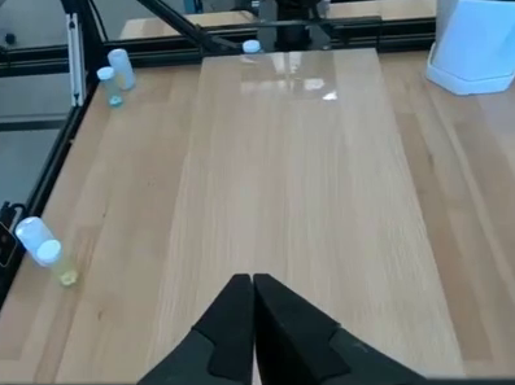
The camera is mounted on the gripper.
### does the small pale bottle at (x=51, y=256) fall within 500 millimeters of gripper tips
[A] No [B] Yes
[B]

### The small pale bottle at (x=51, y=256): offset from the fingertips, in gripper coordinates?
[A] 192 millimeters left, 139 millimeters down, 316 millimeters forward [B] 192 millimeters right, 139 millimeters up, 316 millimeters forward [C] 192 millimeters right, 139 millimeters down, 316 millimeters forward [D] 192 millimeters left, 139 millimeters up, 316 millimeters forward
[A]

